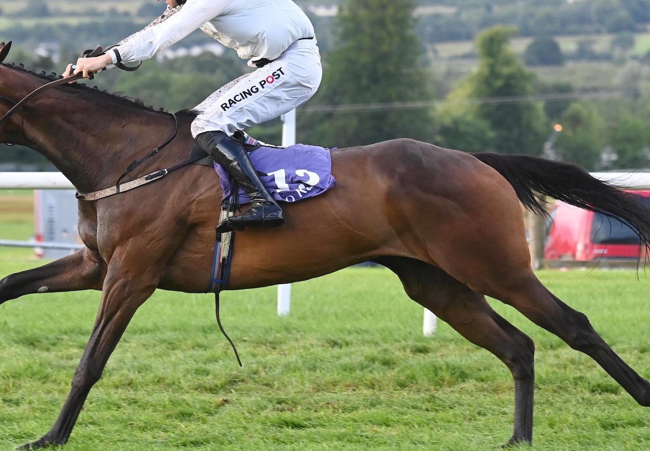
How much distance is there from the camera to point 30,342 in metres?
7.94

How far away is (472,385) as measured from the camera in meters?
7.08

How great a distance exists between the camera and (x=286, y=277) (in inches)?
233

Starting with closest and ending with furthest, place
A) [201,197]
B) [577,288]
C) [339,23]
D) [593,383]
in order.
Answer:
1. [201,197]
2. [593,383]
3. [577,288]
4. [339,23]

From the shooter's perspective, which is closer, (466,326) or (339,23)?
(466,326)

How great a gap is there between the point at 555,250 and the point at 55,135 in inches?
525

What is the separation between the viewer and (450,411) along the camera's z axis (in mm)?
6514

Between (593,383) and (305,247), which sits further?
(593,383)

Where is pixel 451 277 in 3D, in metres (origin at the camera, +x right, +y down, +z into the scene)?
(0.66, 0.27, 6.15)

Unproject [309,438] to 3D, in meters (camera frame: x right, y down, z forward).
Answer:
(-0.08, 1.08, 5.92)

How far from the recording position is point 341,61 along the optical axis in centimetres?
7801

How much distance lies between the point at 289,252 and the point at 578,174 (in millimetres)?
1666

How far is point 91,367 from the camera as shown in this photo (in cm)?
555

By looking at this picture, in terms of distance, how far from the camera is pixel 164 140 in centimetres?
591

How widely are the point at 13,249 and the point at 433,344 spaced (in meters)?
26.3

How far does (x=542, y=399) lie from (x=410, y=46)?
73.2 m

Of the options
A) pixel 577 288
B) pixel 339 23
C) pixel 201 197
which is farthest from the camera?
pixel 339 23

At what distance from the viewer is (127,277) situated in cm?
561

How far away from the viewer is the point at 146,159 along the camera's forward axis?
5.82 m

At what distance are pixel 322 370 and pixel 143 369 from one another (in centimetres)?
112

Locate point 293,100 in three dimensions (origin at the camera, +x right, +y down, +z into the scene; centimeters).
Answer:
(-17, -66, 610)

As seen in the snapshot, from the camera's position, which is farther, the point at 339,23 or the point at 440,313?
the point at 339,23

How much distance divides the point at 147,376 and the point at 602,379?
275 cm
